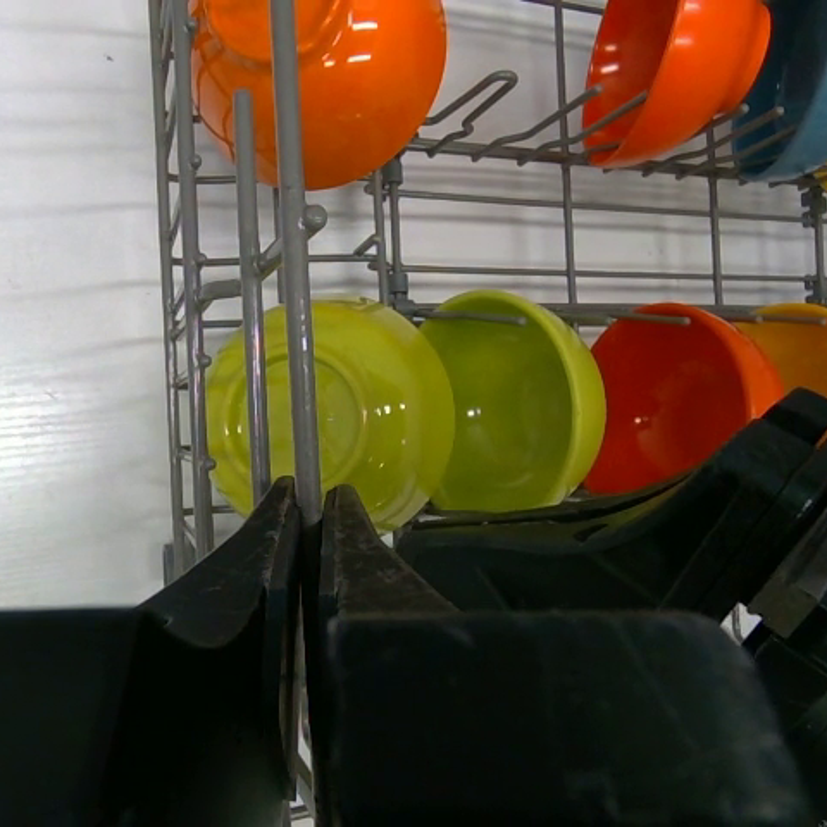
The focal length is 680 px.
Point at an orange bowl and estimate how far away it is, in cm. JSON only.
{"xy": [693, 52], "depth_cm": 27.8}
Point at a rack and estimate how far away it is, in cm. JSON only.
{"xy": [198, 283], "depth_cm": 30.5}
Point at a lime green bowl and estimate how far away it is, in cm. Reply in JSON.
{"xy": [383, 386], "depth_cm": 25.0}
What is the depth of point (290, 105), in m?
0.123
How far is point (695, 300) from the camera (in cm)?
43.3
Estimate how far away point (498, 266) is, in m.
0.401
